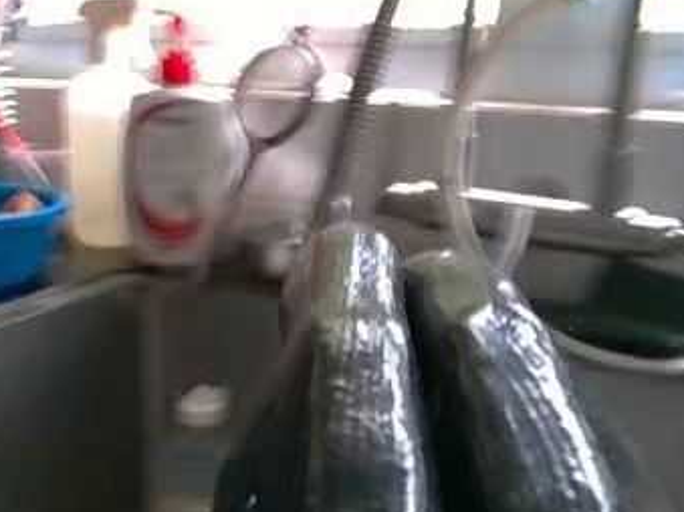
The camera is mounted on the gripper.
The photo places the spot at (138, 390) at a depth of 606 mm.
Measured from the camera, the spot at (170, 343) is 604 mm away.
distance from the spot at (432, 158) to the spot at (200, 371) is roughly 232 mm
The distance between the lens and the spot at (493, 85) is 525 mm.
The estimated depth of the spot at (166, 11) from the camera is 598 mm.
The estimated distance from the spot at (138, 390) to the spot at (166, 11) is 287 mm.
